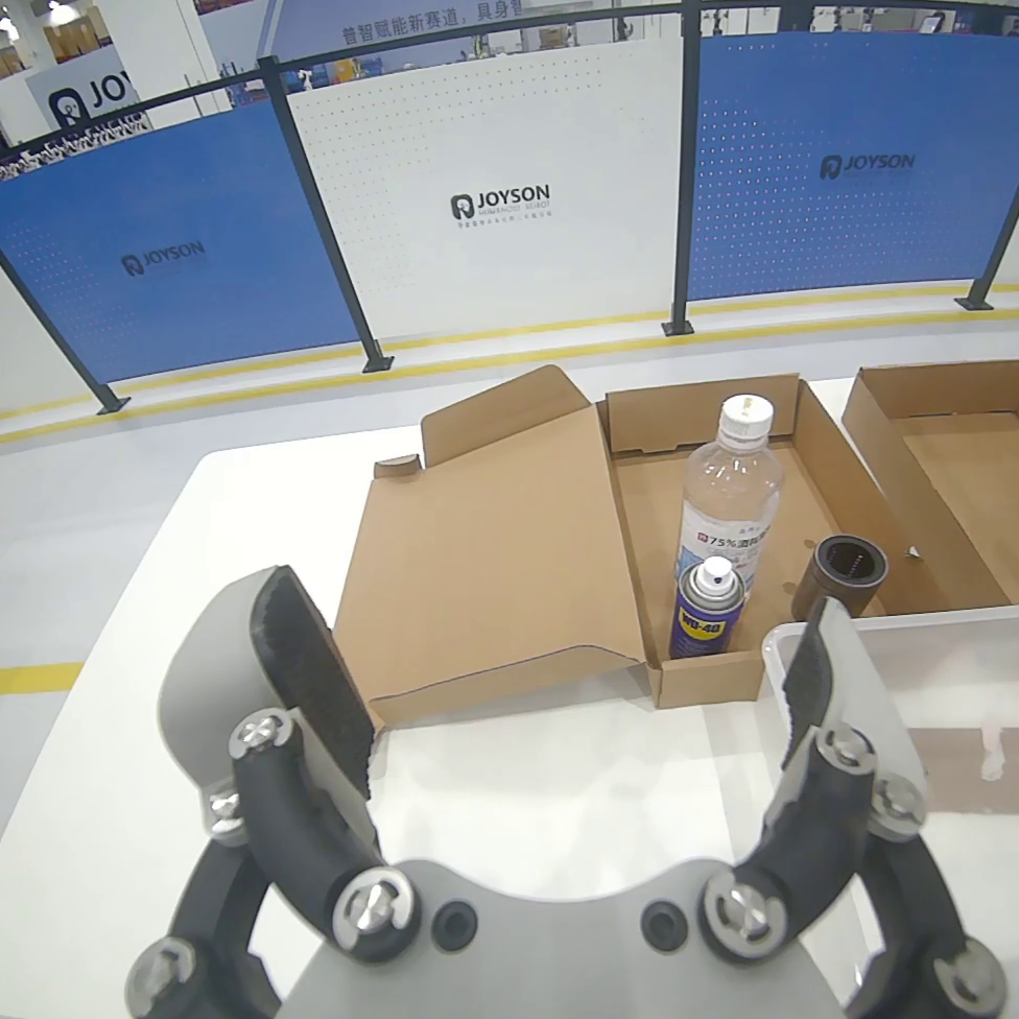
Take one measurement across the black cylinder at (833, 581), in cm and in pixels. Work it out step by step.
True span ≈ 4.9 cm
Opposite edges: (806, 569), (872, 599)
Span in the image = √((872 - 806)² + (599 - 569)²) = 72 px
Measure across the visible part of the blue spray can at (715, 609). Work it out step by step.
True span ≈ 4.3 cm
Opposite edges: (675, 605), (741, 613)
Span in the image = √((741 - 675)² + (613 - 605)²) = 66 px
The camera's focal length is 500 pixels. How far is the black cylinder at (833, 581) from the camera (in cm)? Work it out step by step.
Depth = focal length · true span / span in the image = 500 · 4.9 / 72 = 34.0 cm
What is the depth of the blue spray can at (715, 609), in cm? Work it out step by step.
Depth = focal length · true span / span in the image = 500 · 4.3 / 66 = 32.6 cm
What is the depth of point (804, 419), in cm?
51.5
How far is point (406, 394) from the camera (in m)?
2.224
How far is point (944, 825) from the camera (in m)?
0.309
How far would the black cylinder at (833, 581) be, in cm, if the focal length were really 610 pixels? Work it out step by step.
Depth = focal length · true span / span in the image = 610 · 4.9 / 72 = 41.5 cm
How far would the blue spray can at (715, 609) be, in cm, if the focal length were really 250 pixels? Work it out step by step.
Depth = focal length · true span / span in the image = 250 · 4.3 / 66 = 16.3 cm
